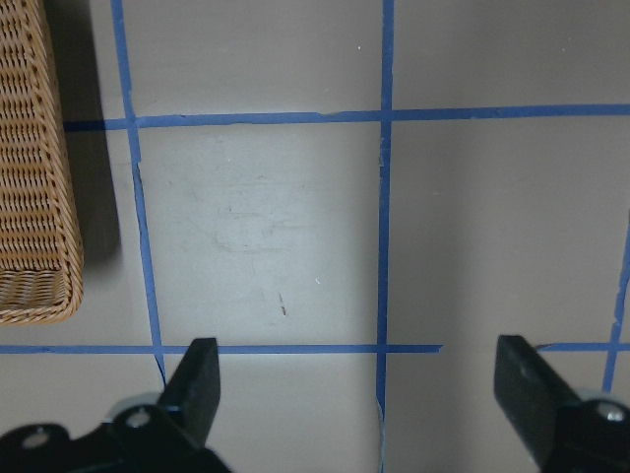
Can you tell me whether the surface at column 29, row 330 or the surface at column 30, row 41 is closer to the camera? surface at column 30, row 41
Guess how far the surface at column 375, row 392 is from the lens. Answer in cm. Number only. 49.7
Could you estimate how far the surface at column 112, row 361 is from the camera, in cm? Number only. 49.5
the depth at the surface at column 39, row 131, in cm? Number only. 40.1
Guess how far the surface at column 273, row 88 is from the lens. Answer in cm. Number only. 41.9
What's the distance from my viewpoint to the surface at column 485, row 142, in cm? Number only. 42.7
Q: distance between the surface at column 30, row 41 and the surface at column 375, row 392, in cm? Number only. 45.6
